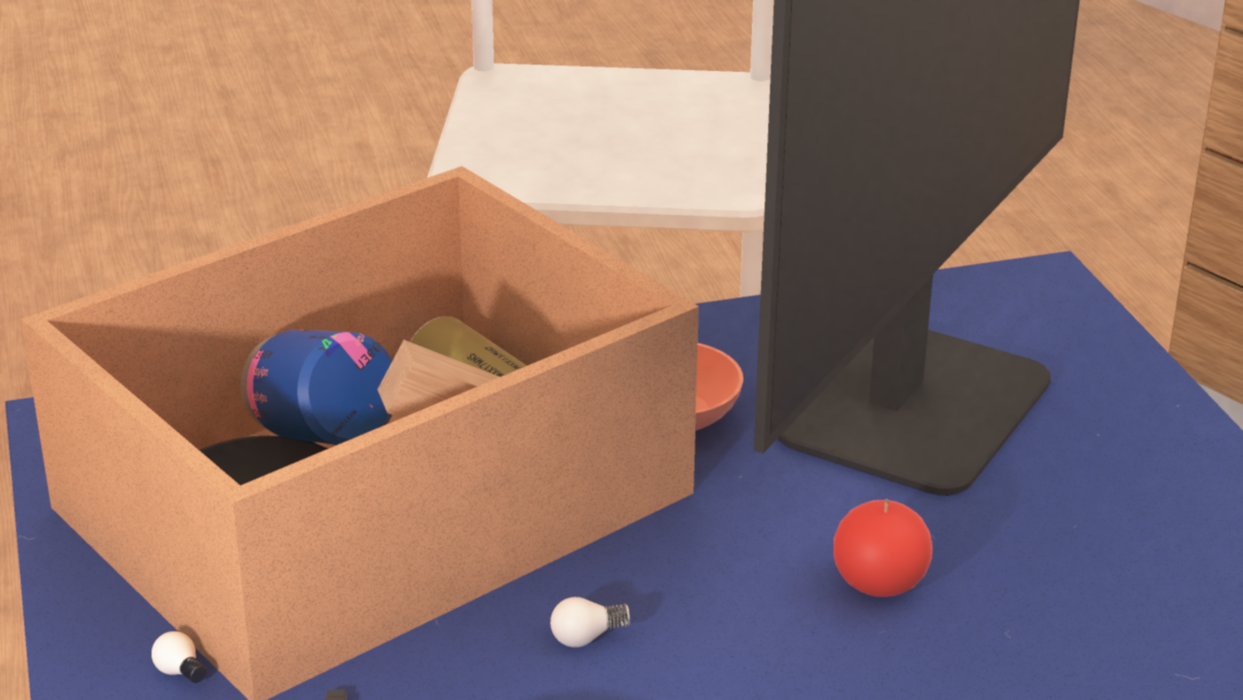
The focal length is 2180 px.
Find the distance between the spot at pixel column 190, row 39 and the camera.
4.22 metres
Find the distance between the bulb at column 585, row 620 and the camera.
1.53 metres
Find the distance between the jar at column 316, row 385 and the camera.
1.61 metres
